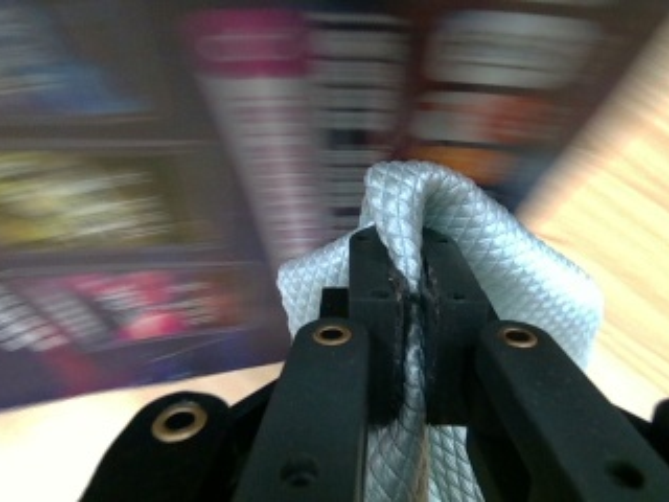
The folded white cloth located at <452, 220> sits 3.8 in from the camera.
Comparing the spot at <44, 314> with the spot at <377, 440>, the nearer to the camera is the spot at <377, 440>.
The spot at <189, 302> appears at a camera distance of 5.3 in.
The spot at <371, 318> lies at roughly 3.0 in from the camera.
